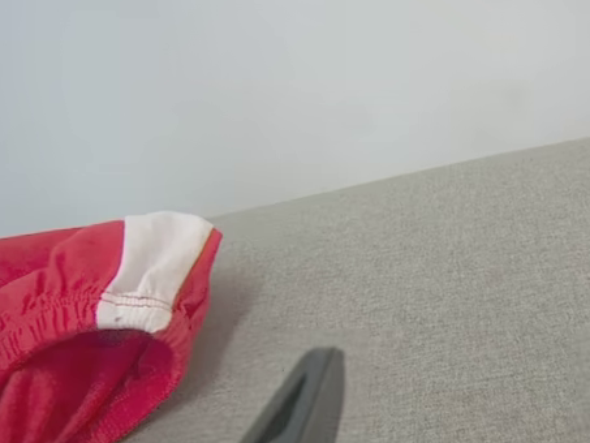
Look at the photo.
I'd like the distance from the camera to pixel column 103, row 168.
Roughly 68.8 cm from the viewpoint.
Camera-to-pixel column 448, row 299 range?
It's about 27.4 cm away.
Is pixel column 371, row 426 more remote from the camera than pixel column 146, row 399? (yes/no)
no
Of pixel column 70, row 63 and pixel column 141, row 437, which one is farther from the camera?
Pixel column 70, row 63 is the more distant one.
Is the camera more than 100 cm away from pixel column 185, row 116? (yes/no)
no
